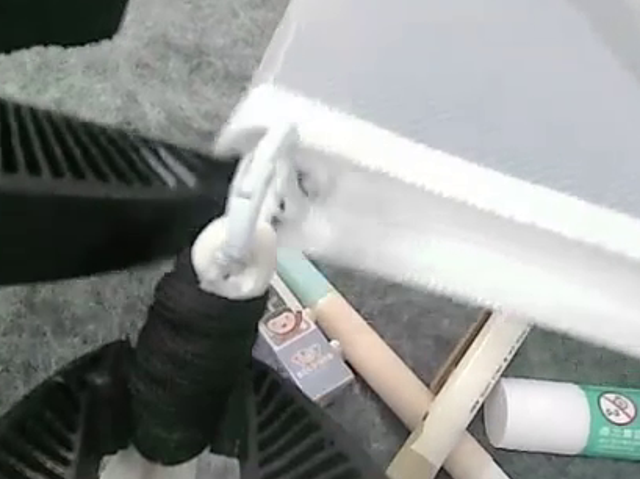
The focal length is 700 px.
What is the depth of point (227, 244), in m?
0.111
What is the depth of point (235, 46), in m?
0.262
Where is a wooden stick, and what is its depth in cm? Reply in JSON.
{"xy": [467, 396], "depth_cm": 19.1}
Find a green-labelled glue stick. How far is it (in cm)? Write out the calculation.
Location: (593, 423)
Edge pixels: (591, 456), (597, 386)
Apparent span = √((597 − 591)² + (456 − 386)²) = 70 px
True span ≈ 1.9 cm
Depth = focal length × true span / apparent span = 700 × 1.9 / 70 = 19.0 cm
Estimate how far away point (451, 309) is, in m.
0.218
